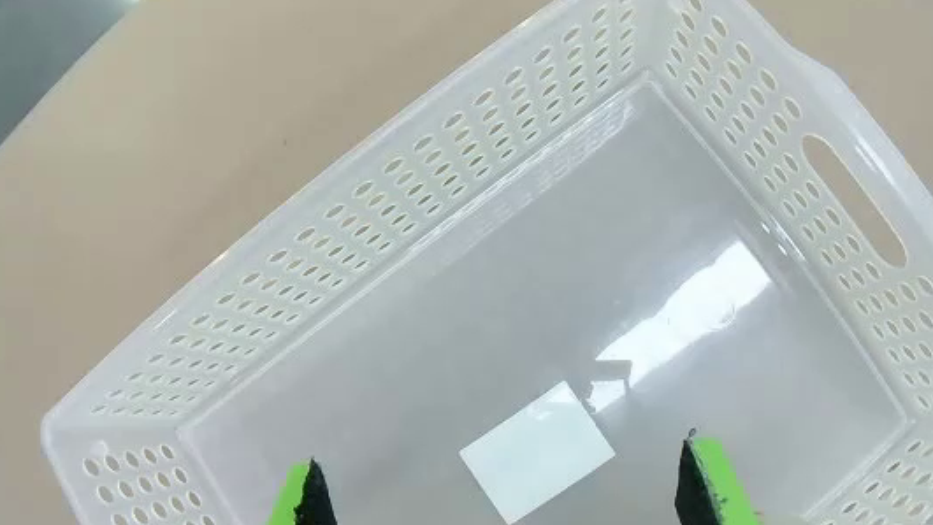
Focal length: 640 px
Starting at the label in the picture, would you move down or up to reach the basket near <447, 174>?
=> Up.
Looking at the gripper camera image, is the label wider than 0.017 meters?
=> Yes.
